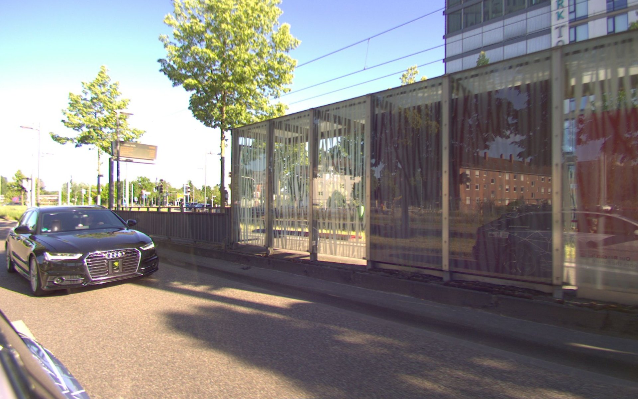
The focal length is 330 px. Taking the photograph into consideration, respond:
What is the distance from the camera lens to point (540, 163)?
12.5 ft

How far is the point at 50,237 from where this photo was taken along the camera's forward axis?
612 cm

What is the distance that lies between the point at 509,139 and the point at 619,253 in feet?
5.18

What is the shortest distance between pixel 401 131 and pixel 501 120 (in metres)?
1.33

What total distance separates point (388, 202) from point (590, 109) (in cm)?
257

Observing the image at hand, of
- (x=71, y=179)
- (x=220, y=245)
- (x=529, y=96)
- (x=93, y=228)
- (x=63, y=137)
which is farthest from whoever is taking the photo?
(x=71, y=179)

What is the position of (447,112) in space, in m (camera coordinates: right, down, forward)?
(1.77, -1.11, 4.41)

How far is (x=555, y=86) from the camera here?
12.4 feet

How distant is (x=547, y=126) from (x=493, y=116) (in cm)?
60

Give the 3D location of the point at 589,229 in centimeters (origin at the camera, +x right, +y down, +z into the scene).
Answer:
(294, 32, 354)

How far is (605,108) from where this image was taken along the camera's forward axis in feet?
11.3

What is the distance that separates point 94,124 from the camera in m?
15.3

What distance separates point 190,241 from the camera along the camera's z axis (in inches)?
360

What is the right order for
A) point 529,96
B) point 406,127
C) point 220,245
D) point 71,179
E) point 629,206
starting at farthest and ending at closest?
point 71,179 → point 220,245 → point 406,127 → point 529,96 → point 629,206

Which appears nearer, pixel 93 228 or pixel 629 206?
pixel 629 206

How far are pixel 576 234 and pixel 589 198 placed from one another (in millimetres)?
401

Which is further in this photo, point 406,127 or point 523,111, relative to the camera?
point 406,127

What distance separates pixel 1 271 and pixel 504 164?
397 inches

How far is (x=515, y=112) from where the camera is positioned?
399cm

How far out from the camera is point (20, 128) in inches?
844

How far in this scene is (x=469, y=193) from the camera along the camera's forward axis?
433cm

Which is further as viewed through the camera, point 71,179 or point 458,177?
point 71,179

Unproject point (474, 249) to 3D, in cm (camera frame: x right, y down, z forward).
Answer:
(206, 64, 426)
